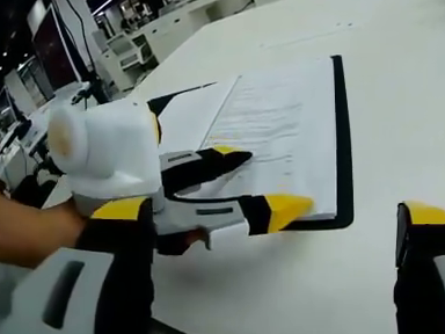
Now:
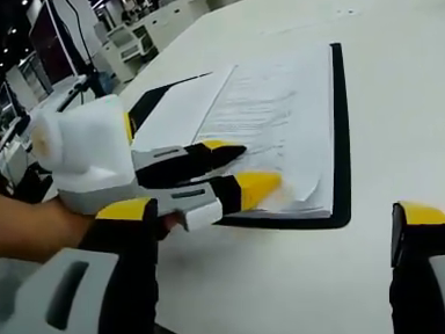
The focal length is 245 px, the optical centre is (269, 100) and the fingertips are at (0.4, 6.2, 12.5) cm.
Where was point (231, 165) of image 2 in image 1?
[238, 170]
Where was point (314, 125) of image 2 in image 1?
[318, 135]
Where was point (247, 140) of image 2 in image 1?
[253, 147]
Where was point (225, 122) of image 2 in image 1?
[231, 130]
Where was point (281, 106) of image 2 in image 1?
[285, 115]
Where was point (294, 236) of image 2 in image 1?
[299, 236]
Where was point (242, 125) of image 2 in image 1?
[248, 133]
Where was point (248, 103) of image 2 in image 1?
[253, 112]
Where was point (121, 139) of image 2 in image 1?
[149, 142]
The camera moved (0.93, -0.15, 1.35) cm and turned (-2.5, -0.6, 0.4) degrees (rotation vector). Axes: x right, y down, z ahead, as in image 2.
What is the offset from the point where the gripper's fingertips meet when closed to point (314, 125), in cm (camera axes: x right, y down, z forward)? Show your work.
Match in image 1: (318, 135)
Lens distortion: small
Corrected for the turn = (318, 135) rotated by (2.5, 0.6, -0.4) degrees = (321, 124)
Shift in x = 321 - 314 = 7 px, too small to triangulate
Depth by eye ≈ 25.8 cm
Right of the camera = (x - centre x) × depth / focal length = (314 - 269) × 25.8 / 245 = 4.7 cm
Down from the camera = (y - centre y) × depth / focal length = (125 - 100) × 25.8 / 245 = 2.6 cm
From the fingertips = (right, down, depth) - fingertips = (4.7, 2.6, 25.8) - (0.4, 6.2, 12.5) = (4.3, -3.6, 13.3) cm
Is that point where the fingertips would close? no
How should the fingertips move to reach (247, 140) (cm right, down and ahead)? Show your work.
Match in image 1: (253, 147)
Lens distortion: small
Corrected for the turn = (253, 147) rotated by (2.5, 0.6, -0.4) degrees = (256, 136)
Shift in x = 256 - 247 = 9 px, too small to triangulate
Depth by eye ≈ 27.7 cm
Right of the camera = (x - centre x) × depth / focal length = (247 - 269) × 27.7 / 245 = -2.5 cm
Down from the camera = (y - centre y) × depth / focal length = (140 - 100) × 27.7 / 245 = 4.5 cm
From the fingertips = (right, down, depth) - fingertips = (-2.5, 4.5, 27.7) - (0.4, 6.2, 12.5) = (-2.9, -1.7, 15.2) cm
Is that point where the fingertips would close? no
